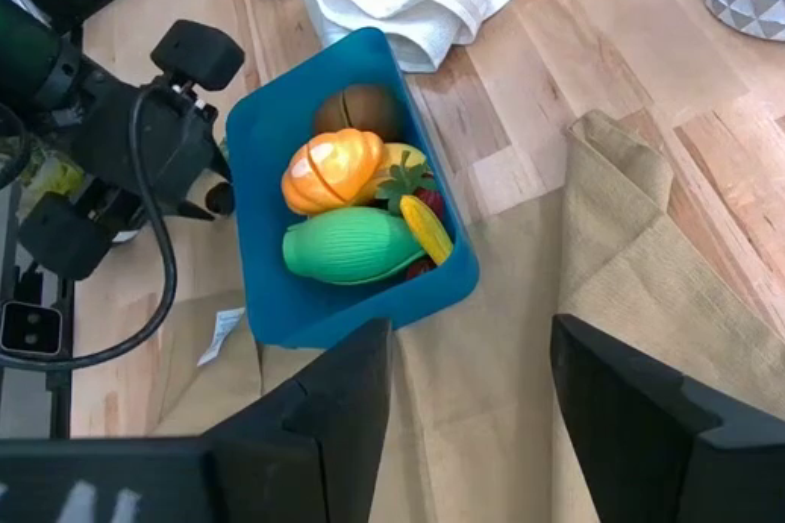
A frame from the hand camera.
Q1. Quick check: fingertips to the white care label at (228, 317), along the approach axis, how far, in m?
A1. 0.222 meters

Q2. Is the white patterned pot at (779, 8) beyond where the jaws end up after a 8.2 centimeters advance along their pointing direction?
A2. yes

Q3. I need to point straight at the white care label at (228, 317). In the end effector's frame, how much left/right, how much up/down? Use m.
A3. left by 0.159 meters / down by 0.115 meters

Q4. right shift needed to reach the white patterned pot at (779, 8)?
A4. yes

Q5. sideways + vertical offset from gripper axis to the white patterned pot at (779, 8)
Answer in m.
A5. right by 0.175 meters / up by 0.086 meters

